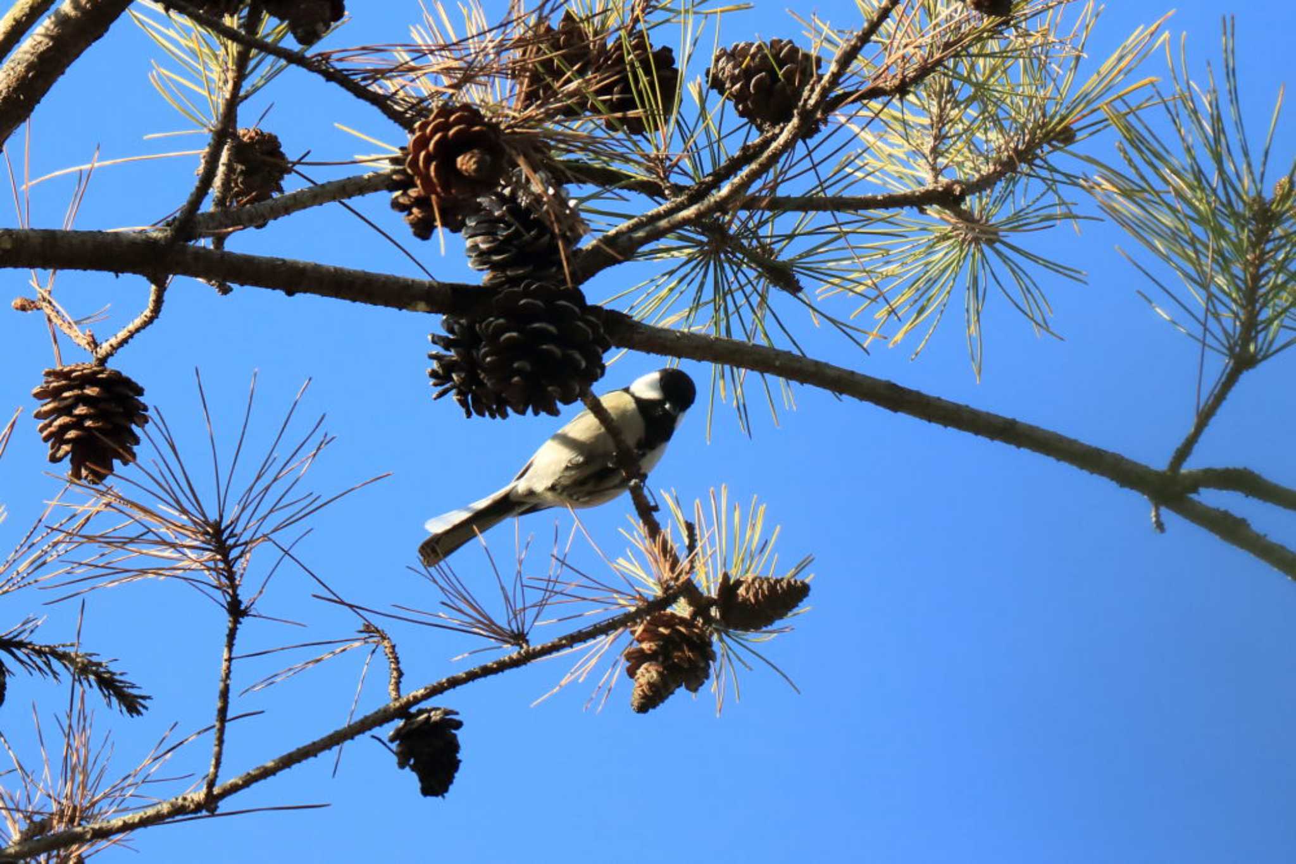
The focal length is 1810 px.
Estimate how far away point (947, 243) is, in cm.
91.1
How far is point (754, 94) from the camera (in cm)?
71.0
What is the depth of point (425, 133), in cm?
59.6
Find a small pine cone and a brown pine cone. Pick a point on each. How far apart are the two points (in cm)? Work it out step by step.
Small pine cone: pixel (539, 347), depth ≈ 66.7 cm
Brown pine cone: pixel (90, 419), depth ≈ 66.1 cm
Offset across the image ≈ 16.6 cm
Depth offset = 66.7 − 66.1 = 0.6 cm
Straight-line distance = √(offset across the image² + depth offset²) = √(16.6² + 0.6²) = 16.6 cm
